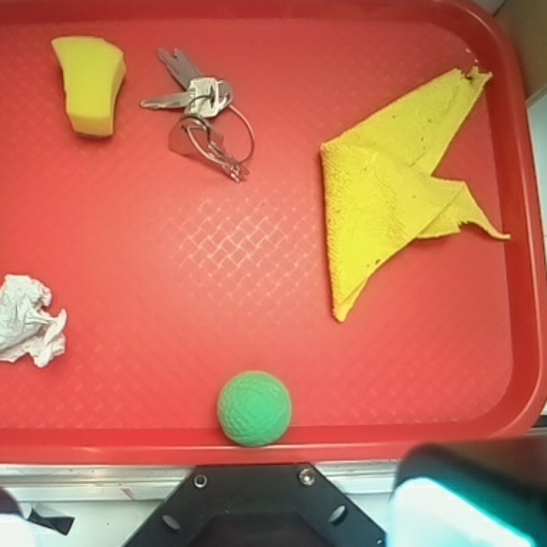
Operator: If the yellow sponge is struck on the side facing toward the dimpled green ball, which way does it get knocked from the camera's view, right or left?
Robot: left
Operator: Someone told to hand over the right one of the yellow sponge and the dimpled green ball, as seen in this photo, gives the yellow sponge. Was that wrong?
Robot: yes
